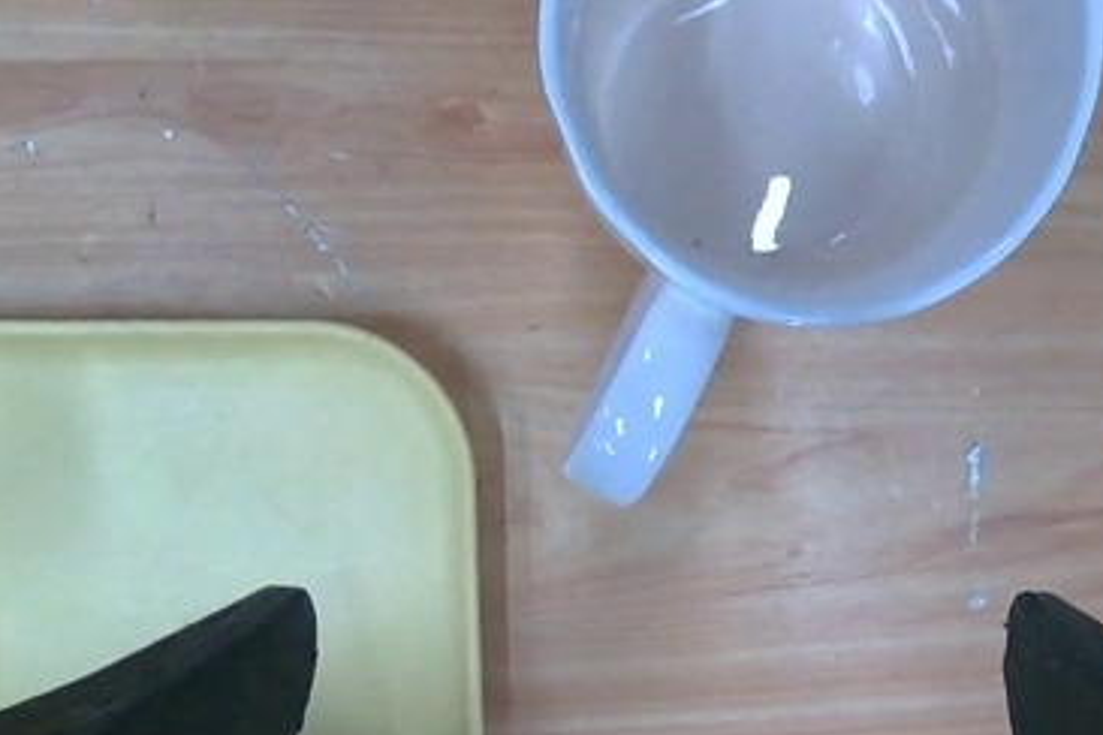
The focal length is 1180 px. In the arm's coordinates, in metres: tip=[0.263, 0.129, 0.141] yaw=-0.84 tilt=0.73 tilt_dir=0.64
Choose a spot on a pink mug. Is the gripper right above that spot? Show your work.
Pink mug: pixel (824, 46)
Going straight down, the gripper lands at: (632, 478)
Offset right in the picture ≈ 0.043 m
Offset up in the picture ≈ 0.099 m
Picture right, in the arm's axes = (cos(yaw), sin(yaw)) = (cos(-0.84), sin(-0.84)) = (0.667, -0.745)
Picture up, in the arm's axes = (-sin(yaw), cos(yaw)) = (0.745, 0.667)
Move = offset right · picture right + offset up · picture up = 0.043 · (0.667, -0.745) + 0.099 · (0.745, 0.667) = (0.102, 0.034) m
Goal = tip + move = (0.263, 0.129) + (0.102, 0.034) = (0.365, 0.163) m
Length of the move = √(0.102² + 0.034²) = 0.108 m
Lined up (within 0.02 m)? 0.108 ≥ 0.02, so no
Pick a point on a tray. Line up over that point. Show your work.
Tray: pixel (113, 480)
Going straight down, the gripper lands at: (632, 478)
Offset right in the picture ≈ -0.118 m
Offset up in the picture ≈ 0.001 m
Picture right, in the arm's axes = (cos(yaw), sin(yaw)) = (cos(-0.84), sin(-0.84)) = (0.667, -0.745)
Picture up, in the arm's axes = (-sin(yaw), cos(yaw)) = (0.745, 0.667)
Move = offset right · picture right + offset up · picture up = -0.118 · (0.667, -0.745) + 0.001 · (0.745, 0.667) = (-0.078, 0.089) m
Goal = tip + move = (0.263, 0.129) + (-0.078, 0.089) = (0.185, 0.218) m
Length of the move = √((-0.078)² + 0.089²) = 0.118 m
Lined up before the move (within 0.02 m)? 0.118 ≥ 0.02, so no
